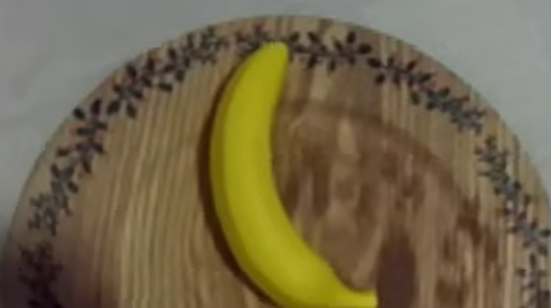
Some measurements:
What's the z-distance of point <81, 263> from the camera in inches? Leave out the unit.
14.0
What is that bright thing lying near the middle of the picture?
It's a yellow banana, possibly a toy one.
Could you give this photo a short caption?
Curved yellow fruit on a decorated wooden round
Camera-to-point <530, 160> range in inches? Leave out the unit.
16.3
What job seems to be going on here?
It's hard to tell from one photo, but it may be picking something up from the round wooden surface or placing it there.
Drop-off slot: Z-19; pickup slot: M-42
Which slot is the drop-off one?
Z-19
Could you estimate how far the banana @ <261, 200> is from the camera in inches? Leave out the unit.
14.1
